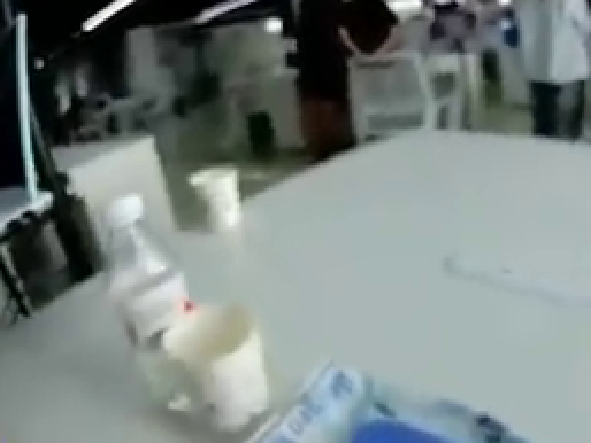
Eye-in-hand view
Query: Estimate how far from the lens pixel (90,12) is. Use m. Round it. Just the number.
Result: 4.40
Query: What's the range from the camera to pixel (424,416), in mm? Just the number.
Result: 300
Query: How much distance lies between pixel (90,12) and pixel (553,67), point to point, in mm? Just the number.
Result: 4272
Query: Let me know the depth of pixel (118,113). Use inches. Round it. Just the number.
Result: 187
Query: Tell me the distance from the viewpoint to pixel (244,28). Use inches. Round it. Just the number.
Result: 185
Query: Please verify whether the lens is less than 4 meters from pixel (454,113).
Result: Yes.
